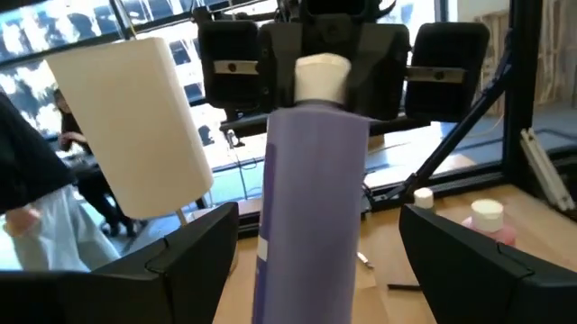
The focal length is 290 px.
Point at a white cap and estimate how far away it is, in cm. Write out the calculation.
Location: (321, 68)
Endpoints: (295, 76), (346, 79)
Size in pixels = √((346 − 295)² + (79 − 76)²) = 51 px
Real size ≈ 2.5 cm
Distance from the camera = focal length × real size ÷ size in pixels = 290 × 2.5 ÷ 51 = 14.2 cm
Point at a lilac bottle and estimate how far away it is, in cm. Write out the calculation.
Location: (317, 139)
Endpoints: (263, 186), (360, 194)
Size in pixels = √((360 − 263)² + (194 − 186)²) = 97 px
Real size ≈ 4.6 cm
Distance from the camera = focal length × real size ÷ size in pixels = 290 × 4.6 ÷ 97 = 13.8 cm
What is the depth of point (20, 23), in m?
2.74
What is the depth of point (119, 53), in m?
0.37
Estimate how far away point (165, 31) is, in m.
2.88
